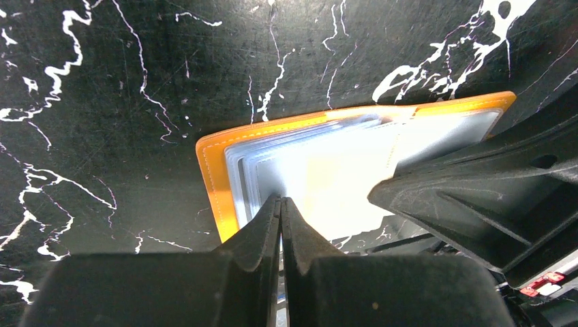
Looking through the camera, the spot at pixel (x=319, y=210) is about 0.18m away.
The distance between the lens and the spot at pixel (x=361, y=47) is 0.11m.
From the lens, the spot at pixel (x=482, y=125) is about 0.16m away.
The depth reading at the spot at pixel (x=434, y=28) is 0.11m.
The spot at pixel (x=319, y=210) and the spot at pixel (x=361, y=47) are 0.10m apart.
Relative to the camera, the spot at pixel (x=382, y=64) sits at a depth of 0.12m.
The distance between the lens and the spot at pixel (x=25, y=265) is 0.15m.
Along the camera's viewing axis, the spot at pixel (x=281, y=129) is 0.13m out.
